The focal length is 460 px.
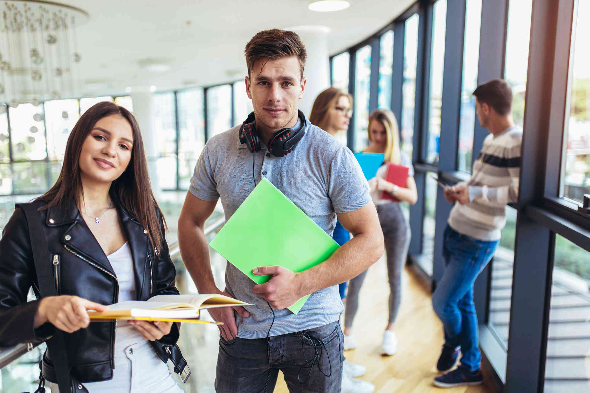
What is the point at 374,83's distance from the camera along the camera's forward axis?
21.4 feet

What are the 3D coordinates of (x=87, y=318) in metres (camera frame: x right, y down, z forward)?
(-0.42, 0.25, 0.92)

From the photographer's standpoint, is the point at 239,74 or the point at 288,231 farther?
the point at 239,74

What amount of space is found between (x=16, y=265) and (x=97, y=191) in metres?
0.30

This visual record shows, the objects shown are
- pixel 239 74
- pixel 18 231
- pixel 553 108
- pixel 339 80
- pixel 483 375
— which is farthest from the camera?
pixel 239 74

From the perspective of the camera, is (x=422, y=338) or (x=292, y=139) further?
(x=422, y=338)

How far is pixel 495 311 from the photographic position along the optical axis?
3143 millimetres

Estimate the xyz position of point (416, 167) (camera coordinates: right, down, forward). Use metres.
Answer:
(1.29, -0.31, 4.88)

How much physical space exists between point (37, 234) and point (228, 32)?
5.67m

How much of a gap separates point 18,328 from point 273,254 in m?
0.61

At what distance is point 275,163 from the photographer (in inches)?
50.7

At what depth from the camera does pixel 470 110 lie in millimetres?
3693

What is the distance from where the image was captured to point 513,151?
229cm

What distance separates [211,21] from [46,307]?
5220mm

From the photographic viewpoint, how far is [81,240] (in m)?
1.15

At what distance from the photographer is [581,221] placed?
1766mm

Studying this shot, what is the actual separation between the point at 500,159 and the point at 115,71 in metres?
9.17

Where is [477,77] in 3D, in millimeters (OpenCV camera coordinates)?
(1241, -811, 3098)

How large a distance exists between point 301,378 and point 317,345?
0.40 feet

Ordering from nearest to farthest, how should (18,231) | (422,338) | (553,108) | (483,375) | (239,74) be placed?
1. (18,231)
2. (553,108)
3. (483,375)
4. (422,338)
5. (239,74)

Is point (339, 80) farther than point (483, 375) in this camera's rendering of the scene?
Yes

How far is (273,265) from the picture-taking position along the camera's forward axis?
123 cm

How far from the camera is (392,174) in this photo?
2926 mm
